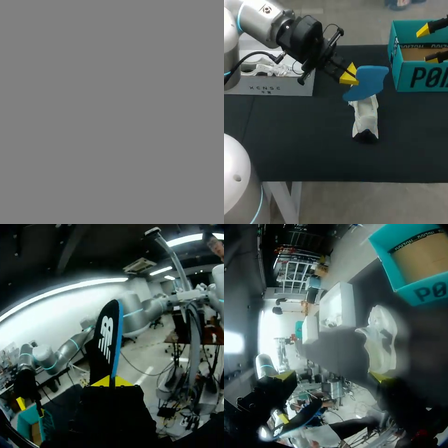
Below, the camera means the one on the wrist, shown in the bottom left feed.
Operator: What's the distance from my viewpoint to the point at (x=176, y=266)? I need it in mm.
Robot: 429mm
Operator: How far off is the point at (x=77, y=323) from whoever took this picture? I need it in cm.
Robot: 297.9cm
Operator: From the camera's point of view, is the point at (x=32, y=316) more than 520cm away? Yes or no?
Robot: no
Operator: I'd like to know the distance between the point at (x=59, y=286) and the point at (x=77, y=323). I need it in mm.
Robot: 1313mm
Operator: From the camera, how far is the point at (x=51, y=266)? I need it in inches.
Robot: 72.5in
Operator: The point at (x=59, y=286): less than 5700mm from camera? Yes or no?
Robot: yes
